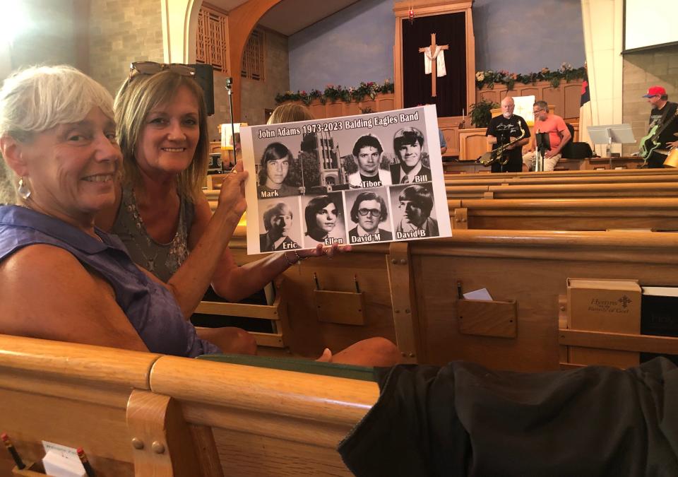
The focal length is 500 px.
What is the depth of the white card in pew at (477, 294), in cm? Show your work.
Endpoints: (462, 295), (490, 295)
Physical span: about 7.9 cm
Span in pixels = 490 - 462 = 28 px
Distance from the camera = focal length * physical span / span in pixels = 500 * 7.9 / 28 = 141.1 cm
